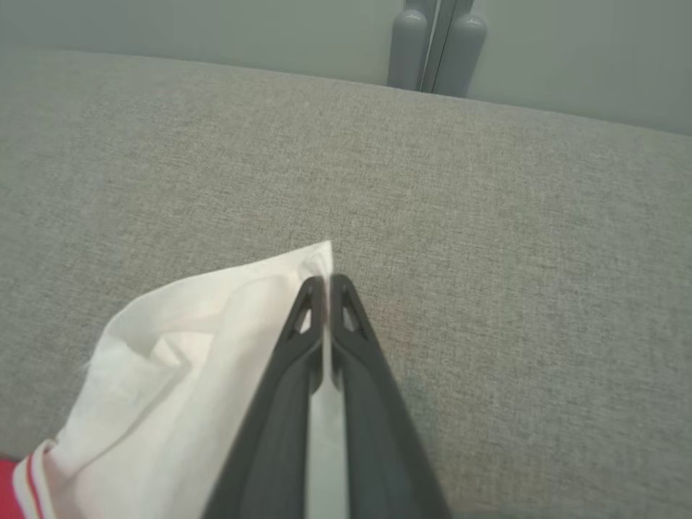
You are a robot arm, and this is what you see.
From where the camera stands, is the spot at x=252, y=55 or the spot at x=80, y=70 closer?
The spot at x=80, y=70.
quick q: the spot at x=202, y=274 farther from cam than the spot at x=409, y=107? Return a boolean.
False
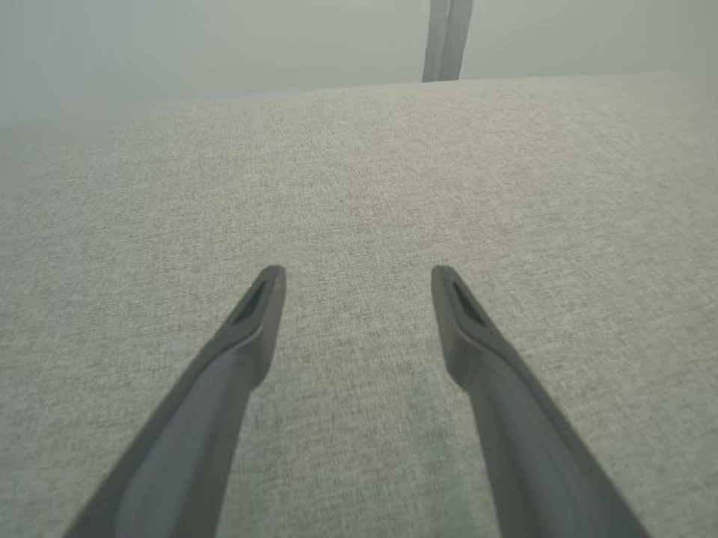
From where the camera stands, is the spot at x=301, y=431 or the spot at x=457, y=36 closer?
The spot at x=301, y=431.
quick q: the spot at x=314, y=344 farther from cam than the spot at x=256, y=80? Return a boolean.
False
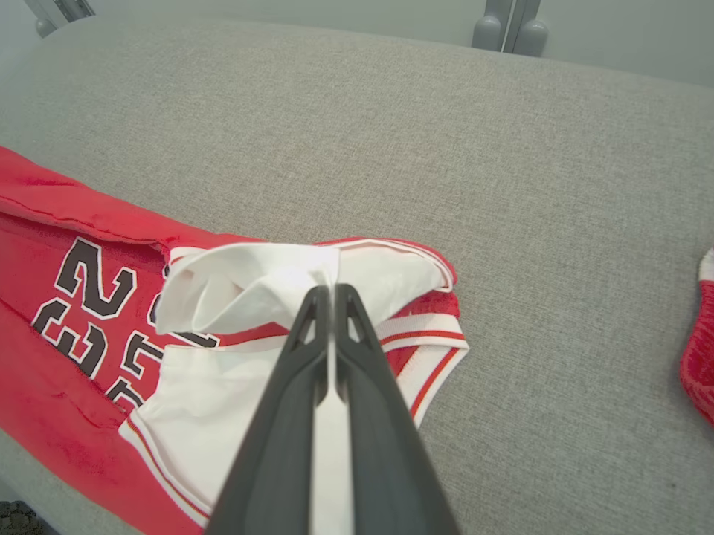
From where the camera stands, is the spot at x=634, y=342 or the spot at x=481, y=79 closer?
The spot at x=634, y=342.
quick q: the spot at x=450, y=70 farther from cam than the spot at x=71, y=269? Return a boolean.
True
